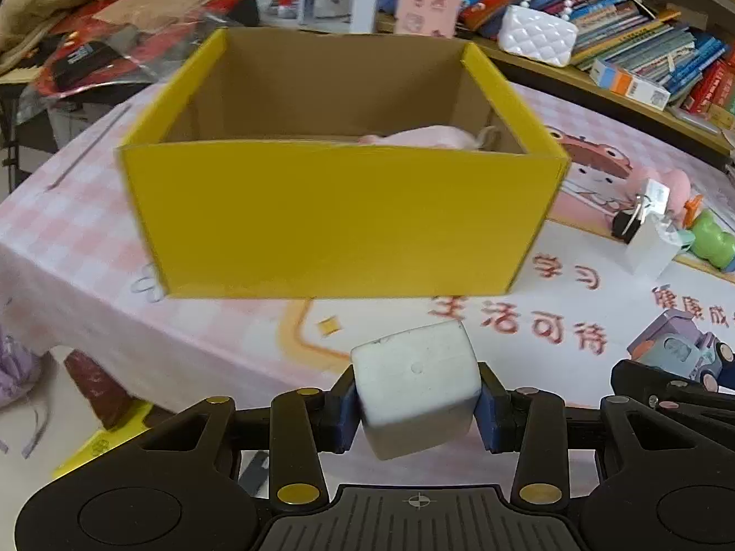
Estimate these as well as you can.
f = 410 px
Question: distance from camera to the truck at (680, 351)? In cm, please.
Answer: 16.1 cm.

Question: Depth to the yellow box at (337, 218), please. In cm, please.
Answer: 21.6 cm.

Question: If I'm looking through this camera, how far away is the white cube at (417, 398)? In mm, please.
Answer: 119 mm.

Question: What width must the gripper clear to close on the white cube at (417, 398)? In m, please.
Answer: 0.037 m.

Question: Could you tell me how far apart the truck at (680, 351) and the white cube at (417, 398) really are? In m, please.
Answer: 0.127 m.

